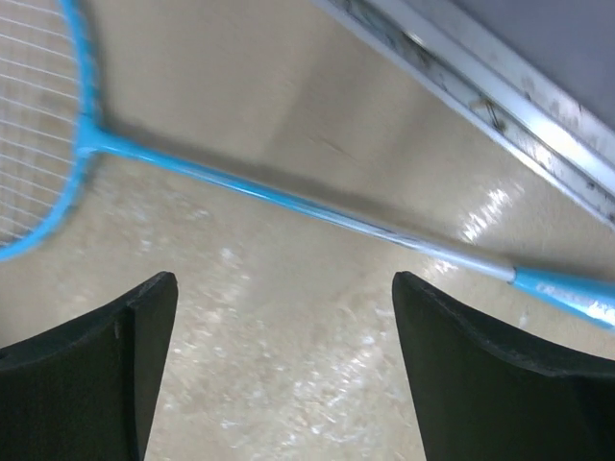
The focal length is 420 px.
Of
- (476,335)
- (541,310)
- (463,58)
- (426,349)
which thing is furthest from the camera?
(541,310)

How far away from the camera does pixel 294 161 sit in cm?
19.7

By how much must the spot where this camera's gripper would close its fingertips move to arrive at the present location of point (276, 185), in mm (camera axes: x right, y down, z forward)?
(-7, -39, 52)

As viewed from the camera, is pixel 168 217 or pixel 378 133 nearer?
pixel 378 133

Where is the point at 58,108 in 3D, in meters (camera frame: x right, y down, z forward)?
(-0.123, -0.060, 0.200)

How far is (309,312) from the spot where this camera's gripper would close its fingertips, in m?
0.074

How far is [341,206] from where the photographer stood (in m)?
0.201

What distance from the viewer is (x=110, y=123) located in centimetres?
19.9

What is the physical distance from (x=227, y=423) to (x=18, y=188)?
0.175m

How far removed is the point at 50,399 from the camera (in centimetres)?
6.8

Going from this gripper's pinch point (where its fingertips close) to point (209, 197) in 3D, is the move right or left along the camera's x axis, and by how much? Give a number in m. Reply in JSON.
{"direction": "left", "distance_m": 0.041}

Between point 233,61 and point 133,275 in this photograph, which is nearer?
point 233,61

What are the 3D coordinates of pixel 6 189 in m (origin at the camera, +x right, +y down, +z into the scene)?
(-0.161, -0.022, 0.214)

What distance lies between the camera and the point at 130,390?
103 millimetres

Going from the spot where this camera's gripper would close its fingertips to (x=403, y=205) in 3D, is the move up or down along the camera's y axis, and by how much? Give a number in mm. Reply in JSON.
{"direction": "up", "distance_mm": 30}

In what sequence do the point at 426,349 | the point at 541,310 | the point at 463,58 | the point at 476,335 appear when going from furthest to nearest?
the point at 541,310
the point at 463,58
the point at 426,349
the point at 476,335

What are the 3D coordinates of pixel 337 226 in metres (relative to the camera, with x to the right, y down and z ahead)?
(0.014, -0.002, 0.204)

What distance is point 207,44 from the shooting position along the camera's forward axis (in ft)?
0.612

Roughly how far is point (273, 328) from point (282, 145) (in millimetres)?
97

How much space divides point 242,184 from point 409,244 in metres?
0.084

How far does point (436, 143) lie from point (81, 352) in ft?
0.534

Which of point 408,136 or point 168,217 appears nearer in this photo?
point 408,136

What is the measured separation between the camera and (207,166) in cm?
20.1

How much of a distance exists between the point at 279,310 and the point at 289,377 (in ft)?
0.136

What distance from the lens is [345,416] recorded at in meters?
0.234

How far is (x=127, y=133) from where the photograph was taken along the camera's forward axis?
0.200 metres
